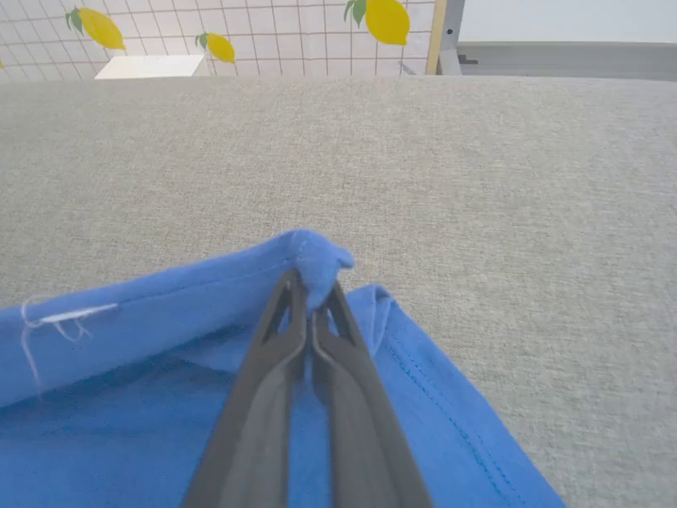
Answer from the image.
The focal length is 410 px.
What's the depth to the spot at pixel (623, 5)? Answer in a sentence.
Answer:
The camera is 0.781 m from the spot at pixel (623, 5).
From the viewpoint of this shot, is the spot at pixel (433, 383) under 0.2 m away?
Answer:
yes
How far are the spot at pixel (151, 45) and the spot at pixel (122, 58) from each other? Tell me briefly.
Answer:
Looks like 0.076 m.
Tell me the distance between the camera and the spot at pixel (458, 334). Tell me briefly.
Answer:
0.180 m.
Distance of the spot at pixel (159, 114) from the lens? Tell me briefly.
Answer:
0.291 m or so.
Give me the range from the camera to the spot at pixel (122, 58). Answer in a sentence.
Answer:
The depth is 0.771 m.
